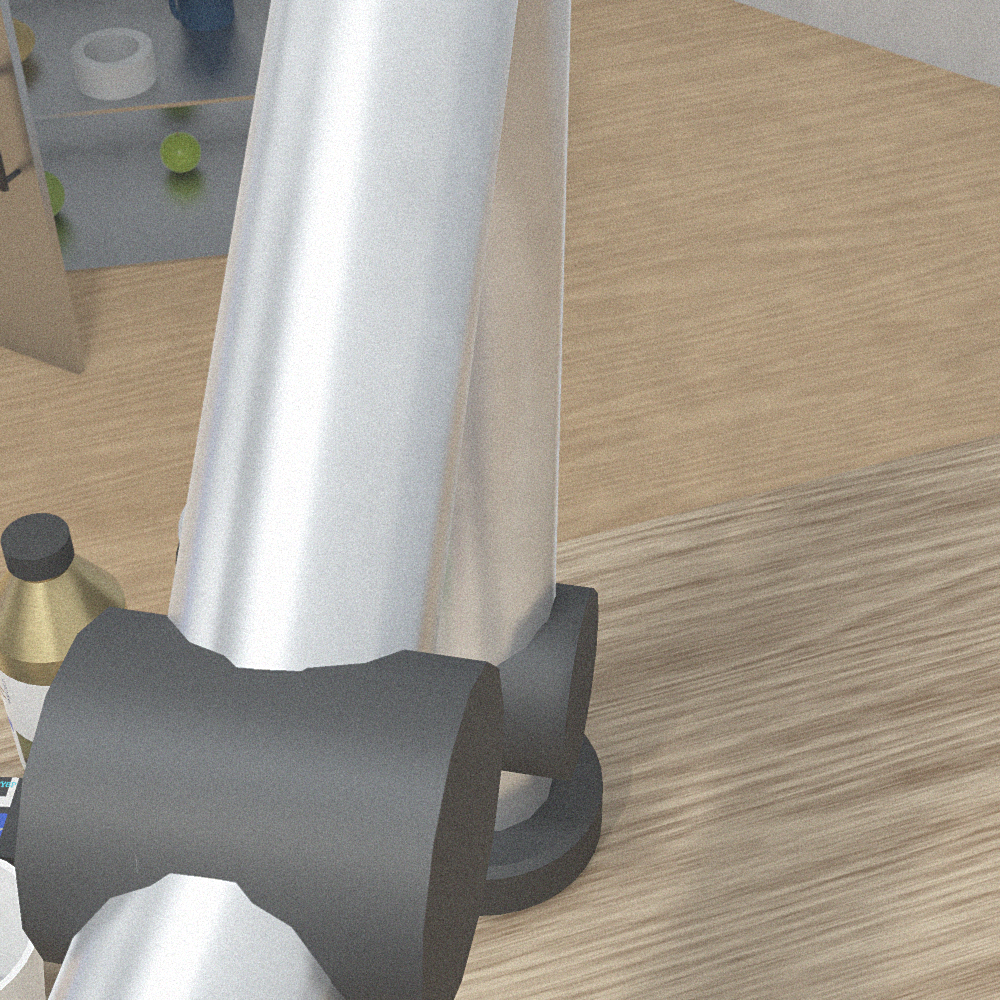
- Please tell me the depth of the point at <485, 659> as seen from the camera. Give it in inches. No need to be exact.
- 32 inches
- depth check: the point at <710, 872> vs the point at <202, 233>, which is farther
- The point at <202, 233>
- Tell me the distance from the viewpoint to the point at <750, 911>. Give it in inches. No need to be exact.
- 35 inches
